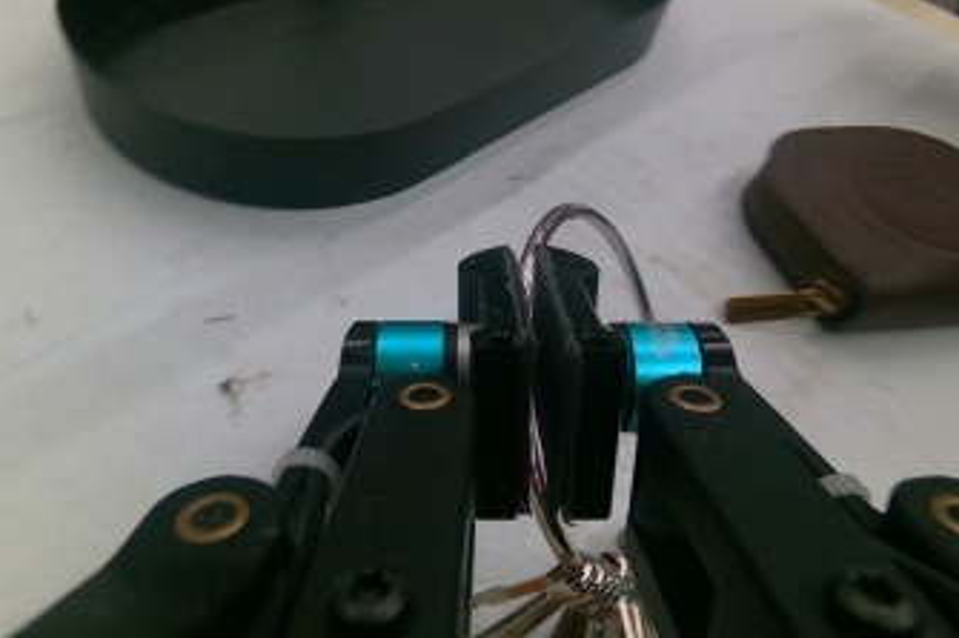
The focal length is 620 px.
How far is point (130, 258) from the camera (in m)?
0.181
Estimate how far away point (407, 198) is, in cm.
21.9
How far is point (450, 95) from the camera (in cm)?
26.3
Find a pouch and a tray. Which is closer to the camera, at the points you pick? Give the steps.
Pouch: pixel (906, 230), depth: about 21.6 cm
Tray: pixel (362, 138), depth: about 19.1 cm
Compare the depths: 19.1 < 21.6
Answer: tray
